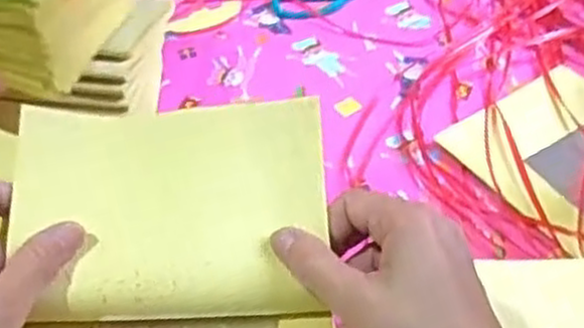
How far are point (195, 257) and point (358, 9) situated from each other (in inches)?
18.30

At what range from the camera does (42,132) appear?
416 millimetres

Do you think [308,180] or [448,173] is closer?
[308,180]

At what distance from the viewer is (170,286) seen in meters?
0.388

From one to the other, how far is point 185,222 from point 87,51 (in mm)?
207

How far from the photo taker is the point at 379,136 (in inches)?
26.66

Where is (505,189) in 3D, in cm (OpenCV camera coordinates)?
(17.1, 2.1, 62.3)

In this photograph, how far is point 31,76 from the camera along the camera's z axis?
20.19 inches

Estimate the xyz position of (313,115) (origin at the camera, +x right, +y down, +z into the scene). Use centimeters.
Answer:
(1.2, -2.6, 42.0)

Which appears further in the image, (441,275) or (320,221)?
(320,221)

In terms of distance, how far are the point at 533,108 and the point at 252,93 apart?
25.2 centimetres

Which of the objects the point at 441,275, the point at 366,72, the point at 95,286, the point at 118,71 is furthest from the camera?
the point at 366,72

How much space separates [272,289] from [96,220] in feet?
0.320

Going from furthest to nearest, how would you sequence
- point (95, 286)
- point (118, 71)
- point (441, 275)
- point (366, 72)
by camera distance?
point (366, 72)
point (118, 71)
point (95, 286)
point (441, 275)

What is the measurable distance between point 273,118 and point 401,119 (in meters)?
0.284

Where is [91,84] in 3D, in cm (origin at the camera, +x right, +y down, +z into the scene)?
(-15.2, -6.0, 59.3)

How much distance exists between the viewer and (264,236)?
15.62 inches

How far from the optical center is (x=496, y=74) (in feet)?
2.392

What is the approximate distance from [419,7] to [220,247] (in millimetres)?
478

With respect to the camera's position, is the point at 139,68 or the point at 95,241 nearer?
the point at 95,241

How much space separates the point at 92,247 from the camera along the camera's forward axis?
394 mm

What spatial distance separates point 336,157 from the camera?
66.8 cm

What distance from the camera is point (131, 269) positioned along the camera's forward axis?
38.9 centimetres
